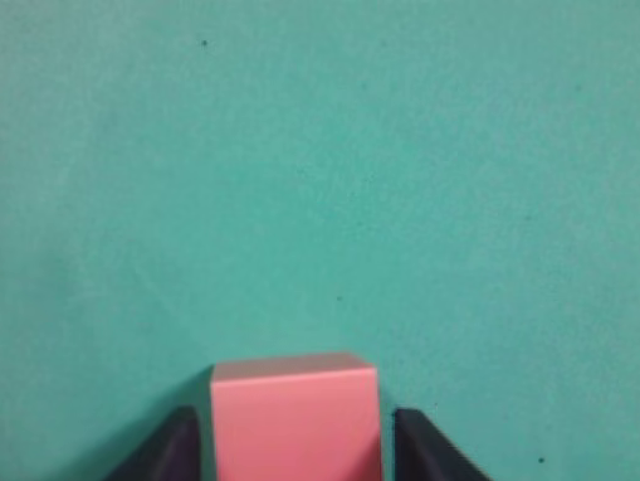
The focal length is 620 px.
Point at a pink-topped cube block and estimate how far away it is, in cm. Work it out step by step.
Location: (297, 447)
Endpoints: (216, 454), (380, 443)
Size in the image = sqrt((380 - 216)^2 + (454 - 443)^2) = 164 px
Real size ≈ 3.1 cm
Distance = focal length * real size / size in the image = 620 * 3.1 / 164 = 11.7 cm
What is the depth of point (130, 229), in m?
0.148
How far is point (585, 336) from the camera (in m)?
0.160
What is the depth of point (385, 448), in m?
0.149
